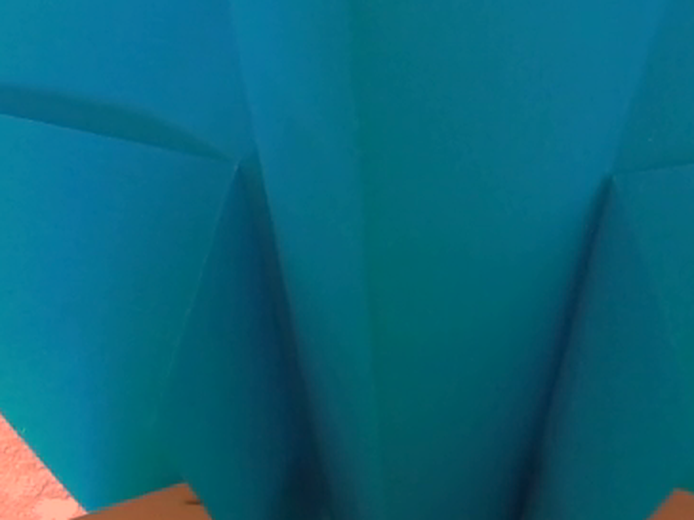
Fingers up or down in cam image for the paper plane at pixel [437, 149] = up
